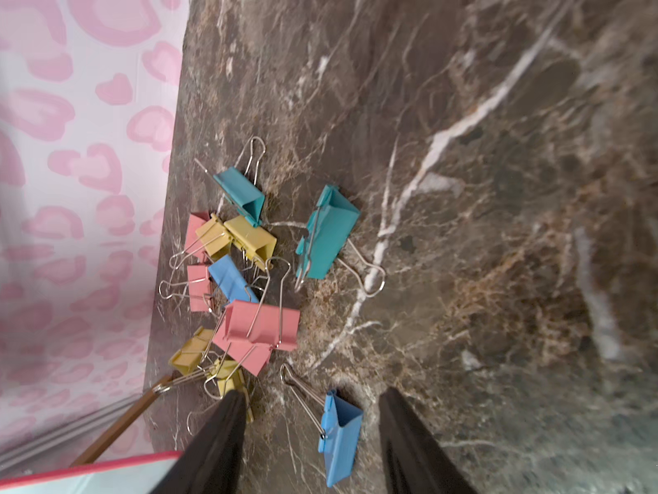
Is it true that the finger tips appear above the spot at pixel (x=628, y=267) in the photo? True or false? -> False.
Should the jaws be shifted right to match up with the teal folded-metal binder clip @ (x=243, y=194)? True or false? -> false
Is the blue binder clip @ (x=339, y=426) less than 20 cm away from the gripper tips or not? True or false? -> true
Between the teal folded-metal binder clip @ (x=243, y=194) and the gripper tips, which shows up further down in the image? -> The gripper tips are further down in the image.
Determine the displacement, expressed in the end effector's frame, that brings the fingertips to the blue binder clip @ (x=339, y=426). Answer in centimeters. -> Move 1.9 cm to the right, 7.8 cm down and 4.3 cm forward.
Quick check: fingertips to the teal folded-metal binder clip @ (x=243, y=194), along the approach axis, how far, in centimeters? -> It's 14.7 cm.
